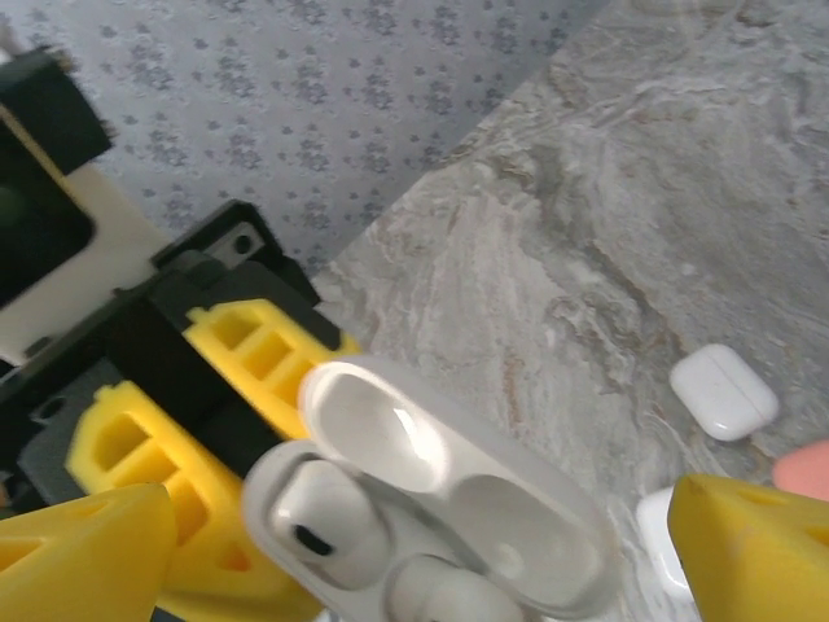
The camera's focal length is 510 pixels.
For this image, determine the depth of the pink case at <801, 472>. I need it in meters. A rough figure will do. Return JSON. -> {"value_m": 0.27}
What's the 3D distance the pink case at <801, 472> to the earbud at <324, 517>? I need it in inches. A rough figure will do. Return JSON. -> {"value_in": 11}
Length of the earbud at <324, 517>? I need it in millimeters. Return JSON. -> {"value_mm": 21}
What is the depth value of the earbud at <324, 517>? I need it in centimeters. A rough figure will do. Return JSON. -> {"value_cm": 8}
